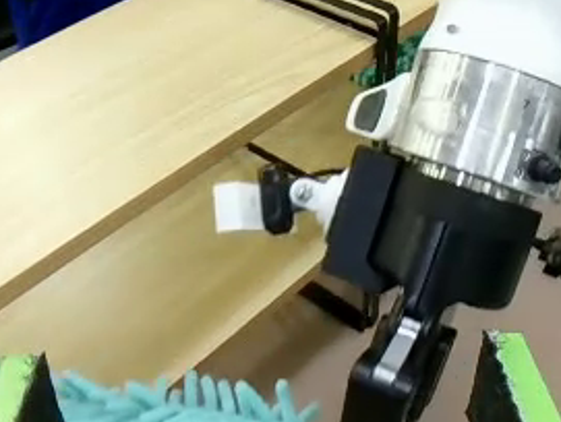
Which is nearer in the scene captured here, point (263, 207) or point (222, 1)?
point (263, 207)

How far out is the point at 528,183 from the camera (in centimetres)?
31.4

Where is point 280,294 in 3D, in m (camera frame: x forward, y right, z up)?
(0.599, 0.000, -0.067)

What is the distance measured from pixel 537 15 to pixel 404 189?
0.318ft

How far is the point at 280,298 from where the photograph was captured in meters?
0.601

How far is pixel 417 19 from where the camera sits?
56.3 centimetres

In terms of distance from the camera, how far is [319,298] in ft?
2.603

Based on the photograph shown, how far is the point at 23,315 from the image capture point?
1.902 feet

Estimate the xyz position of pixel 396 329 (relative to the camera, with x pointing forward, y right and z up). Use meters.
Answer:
(0.320, 0.050, -0.052)

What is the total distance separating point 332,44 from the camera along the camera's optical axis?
527 mm

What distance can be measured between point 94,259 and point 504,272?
0.394 m

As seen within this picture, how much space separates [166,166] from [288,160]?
0.951 feet

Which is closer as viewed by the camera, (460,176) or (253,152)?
(460,176)

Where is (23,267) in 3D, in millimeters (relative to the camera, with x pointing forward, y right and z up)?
(380, -135, -31)

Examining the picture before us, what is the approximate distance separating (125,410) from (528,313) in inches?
20.08

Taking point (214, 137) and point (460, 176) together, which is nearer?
point (460, 176)

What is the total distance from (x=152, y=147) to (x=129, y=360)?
0.188 metres

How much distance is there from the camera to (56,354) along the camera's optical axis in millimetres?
554

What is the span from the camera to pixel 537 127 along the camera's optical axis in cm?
31.0

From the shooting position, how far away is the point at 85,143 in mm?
451

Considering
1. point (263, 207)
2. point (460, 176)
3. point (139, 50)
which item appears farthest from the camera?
point (139, 50)

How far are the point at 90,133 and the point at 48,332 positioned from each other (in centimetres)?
19.3

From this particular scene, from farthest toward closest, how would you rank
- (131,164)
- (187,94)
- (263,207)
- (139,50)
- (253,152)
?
(253,152) > (139,50) > (187,94) > (131,164) > (263,207)
